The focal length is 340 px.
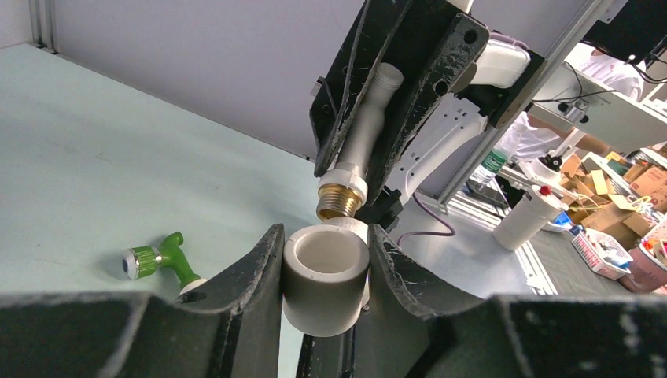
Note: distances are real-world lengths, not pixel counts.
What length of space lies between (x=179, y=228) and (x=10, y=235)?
188 millimetres

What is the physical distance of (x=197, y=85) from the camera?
806 mm

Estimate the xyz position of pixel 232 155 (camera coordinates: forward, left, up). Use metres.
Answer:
(0.703, 0.215, 0.071)

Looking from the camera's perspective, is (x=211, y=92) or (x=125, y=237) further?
(x=211, y=92)

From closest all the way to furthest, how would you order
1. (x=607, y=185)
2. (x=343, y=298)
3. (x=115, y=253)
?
(x=343, y=298), (x=115, y=253), (x=607, y=185)

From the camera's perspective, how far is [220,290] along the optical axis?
0.08m

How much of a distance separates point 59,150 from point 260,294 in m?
0.62

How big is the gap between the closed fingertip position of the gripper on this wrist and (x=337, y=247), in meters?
0.01

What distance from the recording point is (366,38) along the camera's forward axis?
19.4cm

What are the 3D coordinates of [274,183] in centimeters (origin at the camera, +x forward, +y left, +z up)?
(69.1, 12.5, 1.4)

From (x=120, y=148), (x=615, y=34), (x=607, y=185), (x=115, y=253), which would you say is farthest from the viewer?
(x=607, y=185)

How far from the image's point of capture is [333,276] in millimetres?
120

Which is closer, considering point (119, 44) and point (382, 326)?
point (382, 326)

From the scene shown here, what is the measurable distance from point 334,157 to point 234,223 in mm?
423

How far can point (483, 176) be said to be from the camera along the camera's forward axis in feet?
3.59

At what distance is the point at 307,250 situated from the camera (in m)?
0.14

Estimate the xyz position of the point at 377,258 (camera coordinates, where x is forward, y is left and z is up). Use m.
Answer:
(0.108, -0.013, -0.022)

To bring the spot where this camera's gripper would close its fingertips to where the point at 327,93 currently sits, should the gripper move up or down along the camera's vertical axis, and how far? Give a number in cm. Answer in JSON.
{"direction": "up", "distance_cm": 8.1}

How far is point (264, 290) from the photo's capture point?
0.08 meters

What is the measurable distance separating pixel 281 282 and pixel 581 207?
4.15 meters

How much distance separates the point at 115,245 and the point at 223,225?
0.15 m

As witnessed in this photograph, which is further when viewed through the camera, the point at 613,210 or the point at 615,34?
the point at 613,210

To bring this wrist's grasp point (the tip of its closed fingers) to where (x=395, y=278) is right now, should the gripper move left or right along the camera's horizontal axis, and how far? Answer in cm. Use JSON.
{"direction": "right", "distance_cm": 1.8}

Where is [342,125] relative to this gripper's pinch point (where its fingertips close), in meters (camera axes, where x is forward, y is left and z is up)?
(0.035, -0.006, 0.053)

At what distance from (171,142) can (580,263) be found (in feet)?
11.12

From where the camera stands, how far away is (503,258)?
82.9cm

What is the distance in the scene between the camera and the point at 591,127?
0.92 metres
